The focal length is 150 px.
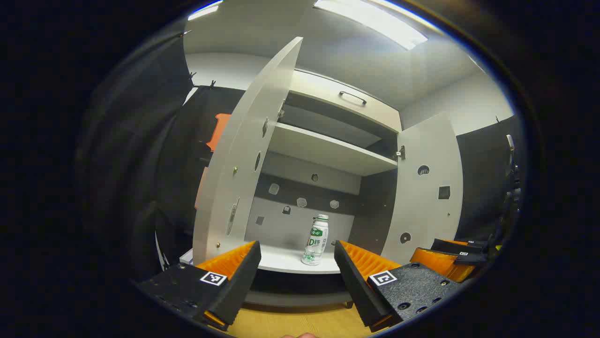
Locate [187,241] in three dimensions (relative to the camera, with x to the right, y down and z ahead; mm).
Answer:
(-689, 496, 633)

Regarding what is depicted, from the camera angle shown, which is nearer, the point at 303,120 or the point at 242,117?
the point at 242,117

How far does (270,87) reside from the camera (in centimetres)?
19.0

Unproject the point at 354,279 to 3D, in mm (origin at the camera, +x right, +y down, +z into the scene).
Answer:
(40, 88, 75)

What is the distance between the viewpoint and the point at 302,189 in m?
0.659

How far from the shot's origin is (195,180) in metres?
0.720

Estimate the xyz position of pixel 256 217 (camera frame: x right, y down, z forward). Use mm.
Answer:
(-181, 223, 591)

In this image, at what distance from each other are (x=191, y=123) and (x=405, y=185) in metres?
1.180

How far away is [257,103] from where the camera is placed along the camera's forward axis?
0.528ft

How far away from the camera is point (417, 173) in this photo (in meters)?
0.372

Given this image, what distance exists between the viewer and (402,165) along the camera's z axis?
45.0 cm

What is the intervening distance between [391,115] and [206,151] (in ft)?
3.293

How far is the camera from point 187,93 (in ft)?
2.428

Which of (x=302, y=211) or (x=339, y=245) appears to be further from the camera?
(x=302, y=211)

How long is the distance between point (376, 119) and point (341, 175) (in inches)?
13.46

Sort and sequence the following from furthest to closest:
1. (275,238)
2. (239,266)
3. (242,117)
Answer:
(275,238) > (242,117) > (239,266)

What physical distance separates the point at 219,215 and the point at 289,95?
0.506 metres

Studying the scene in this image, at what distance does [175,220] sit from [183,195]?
195 mm

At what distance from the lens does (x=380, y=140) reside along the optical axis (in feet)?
2.044

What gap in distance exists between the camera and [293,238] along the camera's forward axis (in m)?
0.605

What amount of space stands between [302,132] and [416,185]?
0.412 m

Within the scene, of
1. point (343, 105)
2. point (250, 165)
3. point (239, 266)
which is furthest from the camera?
point (343, 105)

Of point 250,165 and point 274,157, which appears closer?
point 250,165
